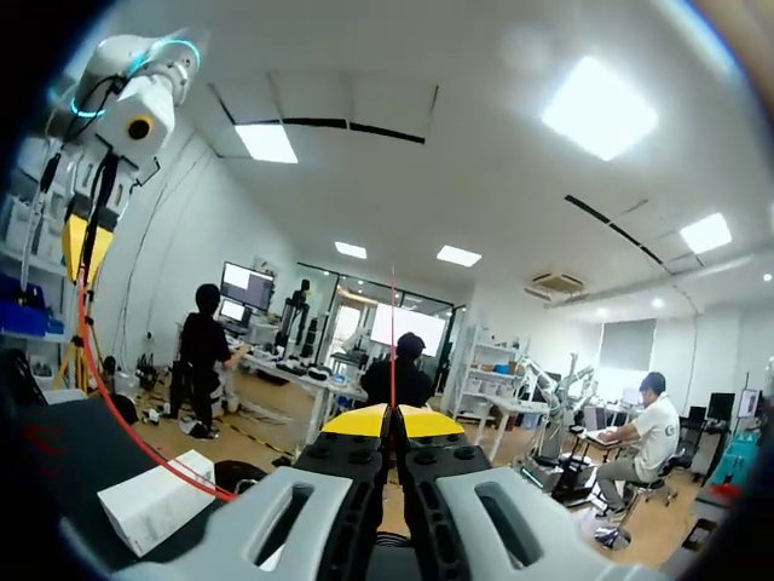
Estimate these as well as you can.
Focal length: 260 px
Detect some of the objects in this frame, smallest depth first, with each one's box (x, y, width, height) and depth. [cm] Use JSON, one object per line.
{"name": "white desk", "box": [243, 355, 125, 89], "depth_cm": 177.6}
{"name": "computer monitor", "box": [220, 261, 55, 50], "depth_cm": 222.3}
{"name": "computer monitor", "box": [220, 299, 29, 25], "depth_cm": 222.7}
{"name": "white desk", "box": [474, 393, 75, 68], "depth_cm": 250.3}
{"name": "white shelving unit", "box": [452, 326, 70, 94], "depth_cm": 430.3}

